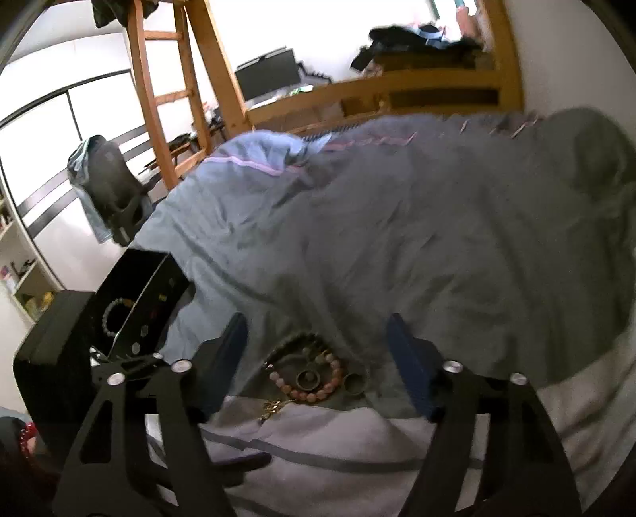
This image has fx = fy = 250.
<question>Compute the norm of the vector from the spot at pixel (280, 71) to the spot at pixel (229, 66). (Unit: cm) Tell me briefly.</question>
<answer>approx 107.9 cm</answer>
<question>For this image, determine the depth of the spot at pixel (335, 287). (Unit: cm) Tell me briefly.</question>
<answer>It's roughly 24.0 cm from the lens.</answer>
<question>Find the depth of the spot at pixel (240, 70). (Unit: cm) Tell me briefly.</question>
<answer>It's about 152.9 cm away.</answer>
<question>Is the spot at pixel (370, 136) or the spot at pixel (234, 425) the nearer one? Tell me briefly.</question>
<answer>the spot at pixel (234, 425)</answer>
